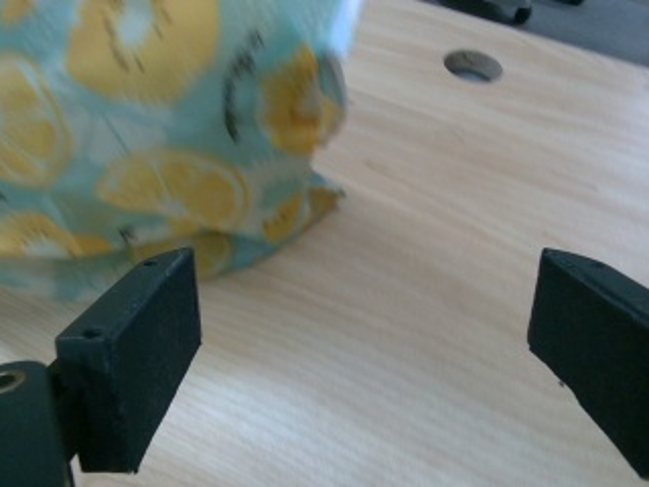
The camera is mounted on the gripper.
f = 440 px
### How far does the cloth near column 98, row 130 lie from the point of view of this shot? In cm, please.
Approximately 16.1 cm.

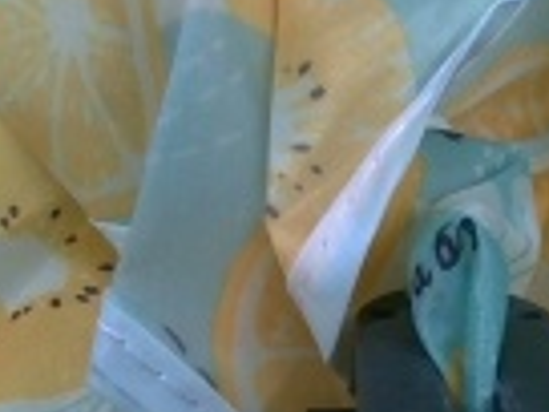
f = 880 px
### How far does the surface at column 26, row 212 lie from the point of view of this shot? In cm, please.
Approximately 14.8 cm.

